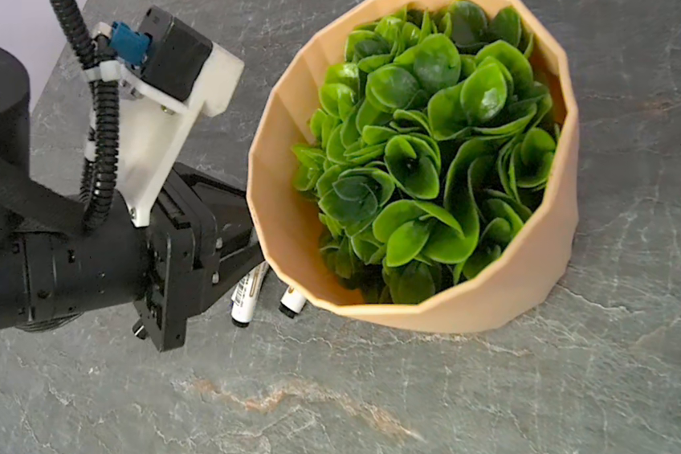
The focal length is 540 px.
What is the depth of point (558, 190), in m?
0.175
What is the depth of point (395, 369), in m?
0.311
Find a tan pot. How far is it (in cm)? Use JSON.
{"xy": [475, 297], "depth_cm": 19.1}
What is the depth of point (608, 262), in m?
0.265
